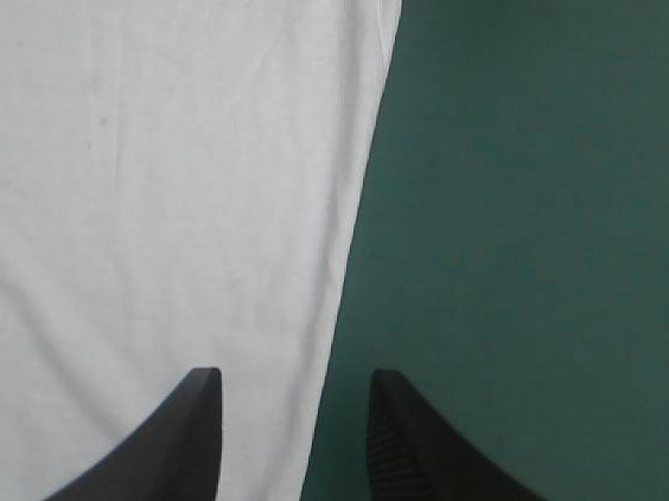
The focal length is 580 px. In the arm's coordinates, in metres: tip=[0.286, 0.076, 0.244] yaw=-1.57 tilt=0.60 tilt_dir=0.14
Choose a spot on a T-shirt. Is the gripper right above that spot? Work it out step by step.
T-shirt: pixel (123, 178)
Going straight down, the gripper lands at: (319, 401)
Offset right in the picture ≈ -0.105 m
Offset up in the picture ≈ 0.113 m
Picture right, in the arm's axes = (cos(yaw), sin(yaw)) = (cos(-1.57), sin(-1.57)) = (0.001, -1.000)
Picture up, in the arm's axes = (-sin(yaw), cos(yaw)) = (1.000, 0.001)
Move = offset right × picture right + offset up × picture up = -0.105 × (0.001, -1.000) + 0.113 × (1.000, 0.001) = (0.113, 0.105) m
New position = tip + move = (0.286, 0.076) + (0.113, 0.105) = (0.399, 0.181) m
Distance to move = √(0.113² + 0.105²) = 0.154 m
Lined up (within 0.02 m)? 0.154 ≥ 0.02, so no
